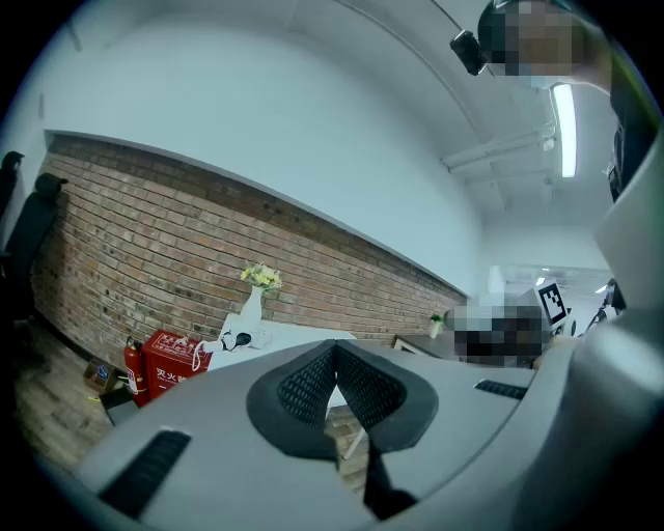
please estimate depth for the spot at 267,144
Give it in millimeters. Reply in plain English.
The distance from the camera to the spot at 267,144 is 637 millimeters.
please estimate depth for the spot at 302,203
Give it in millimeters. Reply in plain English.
The distance from the camera to the spot at 302,203 is 768 millimeters.
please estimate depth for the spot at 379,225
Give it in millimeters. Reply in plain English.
The distance from the camera to the spot at 379,225 is 993 millimeters.
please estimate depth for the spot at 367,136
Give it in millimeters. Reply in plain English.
The distance from the camera to the spot at 367,136 is 917 millimeters.
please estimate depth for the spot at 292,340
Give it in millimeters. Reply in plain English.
The distance from the camera to the spot at 292,340 is 695 millimeters.
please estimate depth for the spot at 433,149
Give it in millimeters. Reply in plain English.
The distance from the camera to the spot at 433,149 is 1349 millimeters.
